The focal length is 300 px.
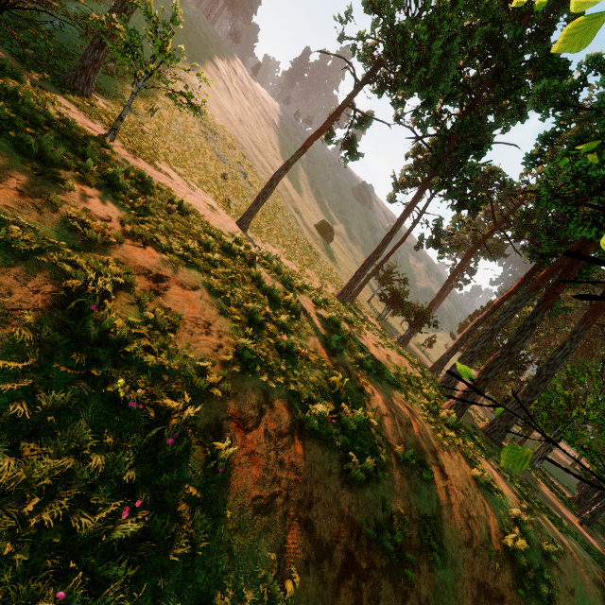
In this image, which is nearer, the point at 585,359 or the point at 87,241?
the point at 87,241

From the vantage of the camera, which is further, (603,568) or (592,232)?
(603,568)

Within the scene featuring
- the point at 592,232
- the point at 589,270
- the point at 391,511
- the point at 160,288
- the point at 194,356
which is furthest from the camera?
the point at 589,270

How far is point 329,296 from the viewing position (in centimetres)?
2331

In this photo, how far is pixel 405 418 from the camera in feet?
29.4

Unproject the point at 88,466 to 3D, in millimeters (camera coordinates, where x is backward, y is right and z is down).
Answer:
(-3162, -2238, 1714)

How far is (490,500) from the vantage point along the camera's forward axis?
28.5ft

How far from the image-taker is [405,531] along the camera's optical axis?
6168 millimetres

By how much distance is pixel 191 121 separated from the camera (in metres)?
28.5

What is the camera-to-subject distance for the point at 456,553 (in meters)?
6.83

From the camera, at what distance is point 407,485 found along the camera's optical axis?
23.1 ft

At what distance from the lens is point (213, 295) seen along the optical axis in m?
7.00

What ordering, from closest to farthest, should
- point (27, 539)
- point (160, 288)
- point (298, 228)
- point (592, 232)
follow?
point (27, 539) < point (160, 288) < point (592, 232) < point (298, 228)

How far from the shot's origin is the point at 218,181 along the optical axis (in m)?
24.8

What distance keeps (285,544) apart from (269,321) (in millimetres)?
4660

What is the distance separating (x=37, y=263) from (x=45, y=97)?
9.71 metres

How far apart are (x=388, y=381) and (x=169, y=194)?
10.3m

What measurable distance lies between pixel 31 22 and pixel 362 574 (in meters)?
29.3

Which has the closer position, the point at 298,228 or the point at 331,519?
the point at 331,519

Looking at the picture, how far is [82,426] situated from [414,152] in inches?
1133

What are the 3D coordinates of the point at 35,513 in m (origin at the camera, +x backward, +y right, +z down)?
(-2.73, -2.41, 1.90)

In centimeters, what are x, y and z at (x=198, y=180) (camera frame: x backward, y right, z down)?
(-2062, -706, -835)

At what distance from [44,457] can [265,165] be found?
4325cm
